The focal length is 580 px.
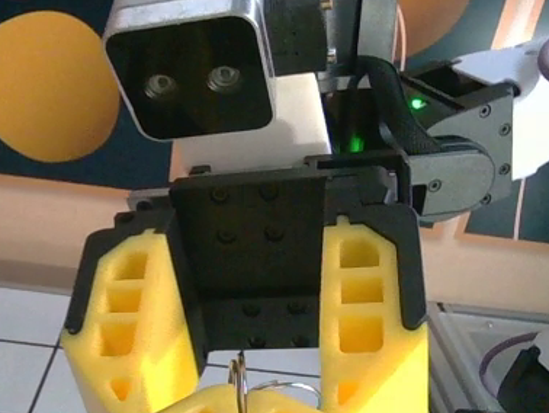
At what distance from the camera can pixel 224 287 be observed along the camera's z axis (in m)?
0.204

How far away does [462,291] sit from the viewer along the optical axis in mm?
814

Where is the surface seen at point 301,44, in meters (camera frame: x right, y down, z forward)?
(0.007, -0.045, 0.162)

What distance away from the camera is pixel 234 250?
19.6cm

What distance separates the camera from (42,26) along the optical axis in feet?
2.058

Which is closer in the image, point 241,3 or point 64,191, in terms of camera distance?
point 241,3

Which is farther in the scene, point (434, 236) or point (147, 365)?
point (434, 236)

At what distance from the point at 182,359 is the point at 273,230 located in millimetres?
51

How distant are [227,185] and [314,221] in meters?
0.031

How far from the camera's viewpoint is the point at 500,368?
706 millimetres

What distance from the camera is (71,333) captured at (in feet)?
0.487

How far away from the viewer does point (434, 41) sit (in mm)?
674

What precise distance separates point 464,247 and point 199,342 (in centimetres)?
65.2

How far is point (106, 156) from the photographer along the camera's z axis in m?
0.698

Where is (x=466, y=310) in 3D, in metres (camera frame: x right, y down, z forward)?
(0.264, 0.143, 0.810)

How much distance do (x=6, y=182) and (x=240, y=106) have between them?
621mm

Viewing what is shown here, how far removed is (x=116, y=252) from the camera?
0.548ft

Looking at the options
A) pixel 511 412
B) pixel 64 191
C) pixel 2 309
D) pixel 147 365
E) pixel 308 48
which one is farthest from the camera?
pixel 64 191

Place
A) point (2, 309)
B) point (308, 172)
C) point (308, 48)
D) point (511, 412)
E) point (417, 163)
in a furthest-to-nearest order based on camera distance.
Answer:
point (2, 309)
point (511, 412)
point (417, 163)
point (308, 172)
point (308, 48)

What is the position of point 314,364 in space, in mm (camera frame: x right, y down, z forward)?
(44, 178, 651)

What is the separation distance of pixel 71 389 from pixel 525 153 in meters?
0.456

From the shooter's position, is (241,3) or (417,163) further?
(417,163)

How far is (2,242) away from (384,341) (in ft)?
2.321
